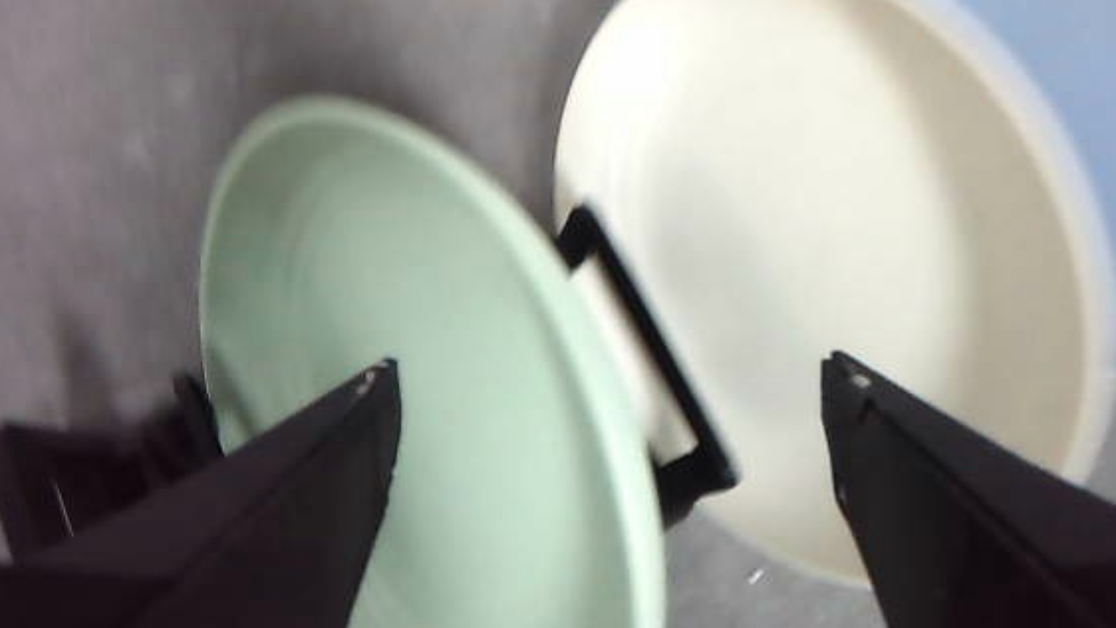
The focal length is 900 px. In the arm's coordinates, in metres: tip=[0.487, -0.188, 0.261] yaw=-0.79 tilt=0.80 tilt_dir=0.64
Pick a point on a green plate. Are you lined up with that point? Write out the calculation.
Green plate: at (362, 243)
Spot straight below the gripper: (553, 513)
Error right in the picture ≈ -0.058 m
Error up in the picture ≈ 0.080 m
Picture right, in the arm's axes = (cos(yaw), sin(yaw)) = (cos(-0.79), sin(-0.79)) = (0.704, -0.710)
Picture up, in the arm's axes = (-sin(yaw), cos(yaw)) = (0.710, 0.704)
Move = error right × picture right + error up × picture up = -0.058 × (0.704, -0.710) + 0.080 × (0.710, 0.704) = (0.016, 0.098) m
New position = tip + move = (0.487, -0.188) + (0.016, 0.098) = (0.503, -0.090) m
Length of the move = √(0.016² + 0.098²) = 0.099 m
Lined up (within 0.02 m)? 0.099 ≥ 0.02, so no
